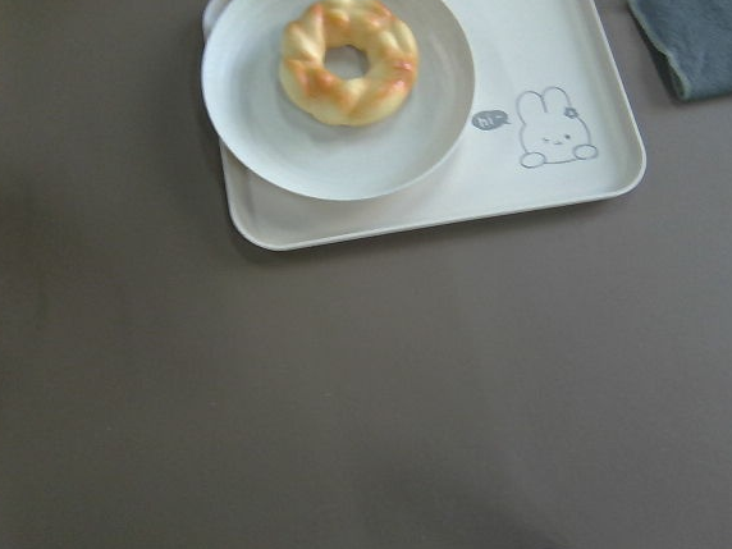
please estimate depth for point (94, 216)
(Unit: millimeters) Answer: I'd say 417 mm.
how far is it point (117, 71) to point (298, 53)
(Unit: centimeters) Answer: Roughly 14.1 cm.
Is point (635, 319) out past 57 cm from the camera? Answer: No
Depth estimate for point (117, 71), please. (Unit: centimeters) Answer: It's 44.4 cm away.
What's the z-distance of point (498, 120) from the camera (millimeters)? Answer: The camera is 442 mm from point (498, 120).
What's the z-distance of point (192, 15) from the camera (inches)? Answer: Point (192, 15) sits about 17.9 in away.
